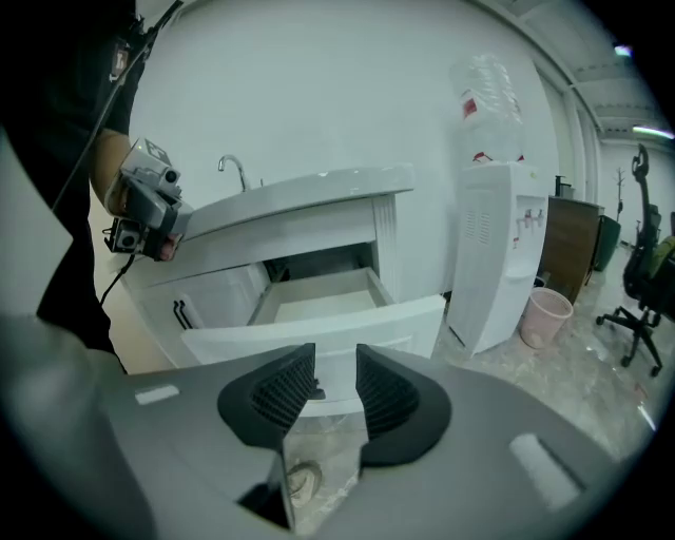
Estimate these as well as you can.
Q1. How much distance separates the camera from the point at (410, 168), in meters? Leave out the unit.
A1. 0.241

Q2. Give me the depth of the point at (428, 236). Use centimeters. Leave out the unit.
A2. 79.3

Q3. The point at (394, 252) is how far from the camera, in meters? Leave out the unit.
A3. 0.348

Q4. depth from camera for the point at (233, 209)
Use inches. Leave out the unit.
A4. 10.1

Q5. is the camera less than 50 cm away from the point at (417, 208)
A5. No

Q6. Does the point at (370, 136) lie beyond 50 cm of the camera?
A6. Yes

